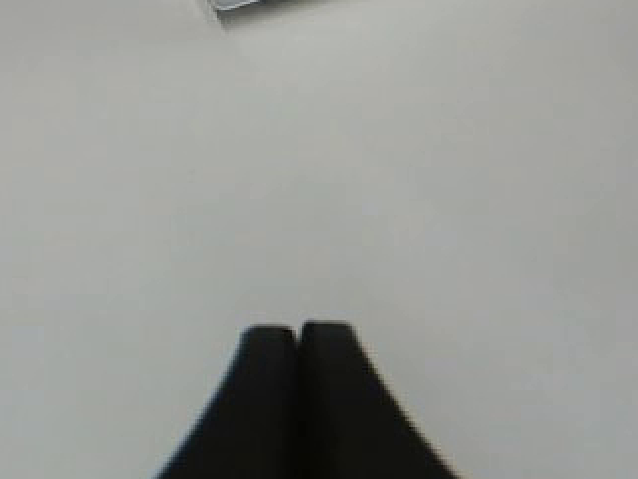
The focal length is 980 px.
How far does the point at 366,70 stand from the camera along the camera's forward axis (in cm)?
49.5

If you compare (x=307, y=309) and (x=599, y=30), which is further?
(x=599, y=30)

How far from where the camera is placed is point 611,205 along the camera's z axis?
43.5 cm

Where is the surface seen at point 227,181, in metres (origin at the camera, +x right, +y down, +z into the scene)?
(-0.043, -0.027, 0.460)

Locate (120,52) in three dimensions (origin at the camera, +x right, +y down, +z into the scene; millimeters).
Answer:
(-107, -100, 519)

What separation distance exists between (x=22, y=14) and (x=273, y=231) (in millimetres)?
218

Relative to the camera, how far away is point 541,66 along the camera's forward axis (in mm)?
487

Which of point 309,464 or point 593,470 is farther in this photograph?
point 593,470

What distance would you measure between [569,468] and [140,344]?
0.574 feet

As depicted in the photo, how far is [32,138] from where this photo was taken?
0.49 m

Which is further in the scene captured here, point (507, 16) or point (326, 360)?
point (507, 16)

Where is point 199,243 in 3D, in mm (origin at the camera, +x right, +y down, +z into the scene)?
(-54, 2, 440)

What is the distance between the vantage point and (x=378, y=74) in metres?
0.49

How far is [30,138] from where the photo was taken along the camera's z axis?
48.7 cm

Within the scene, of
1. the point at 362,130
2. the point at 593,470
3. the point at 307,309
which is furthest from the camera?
the point at 362,130

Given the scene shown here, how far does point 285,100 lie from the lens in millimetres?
488

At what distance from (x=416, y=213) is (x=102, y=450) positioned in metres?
0.17

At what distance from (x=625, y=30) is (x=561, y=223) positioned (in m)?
0.13

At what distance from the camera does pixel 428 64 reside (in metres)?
0.49

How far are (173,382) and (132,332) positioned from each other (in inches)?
1.22

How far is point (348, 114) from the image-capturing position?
0.48m

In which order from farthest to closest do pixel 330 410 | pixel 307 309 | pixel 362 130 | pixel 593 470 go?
pixel 362 130
pixel 307 309
pixel 593 470
pixel 330 410

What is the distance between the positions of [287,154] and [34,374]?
0.15 m
